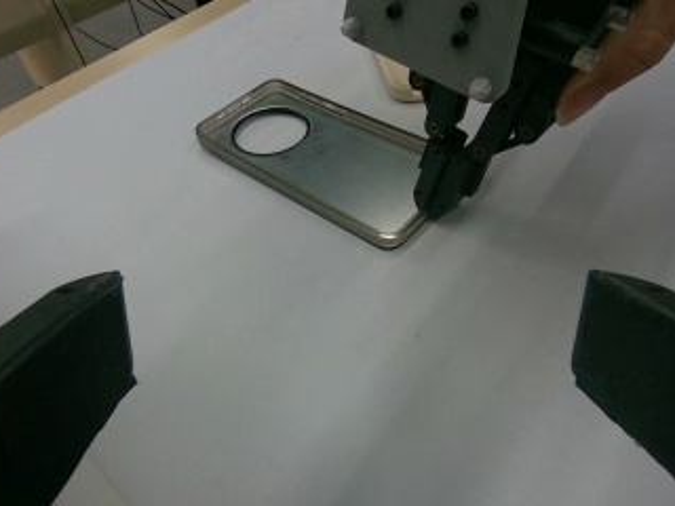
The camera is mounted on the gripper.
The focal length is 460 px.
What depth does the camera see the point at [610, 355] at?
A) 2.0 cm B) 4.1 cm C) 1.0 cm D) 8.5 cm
D
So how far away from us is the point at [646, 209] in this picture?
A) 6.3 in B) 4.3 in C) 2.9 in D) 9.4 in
D
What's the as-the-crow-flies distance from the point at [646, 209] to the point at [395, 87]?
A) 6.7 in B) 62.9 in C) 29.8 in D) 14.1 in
A
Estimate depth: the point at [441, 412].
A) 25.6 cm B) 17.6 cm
B
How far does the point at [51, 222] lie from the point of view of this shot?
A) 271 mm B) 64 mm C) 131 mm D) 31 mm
A
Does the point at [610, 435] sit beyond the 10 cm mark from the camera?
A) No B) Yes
B
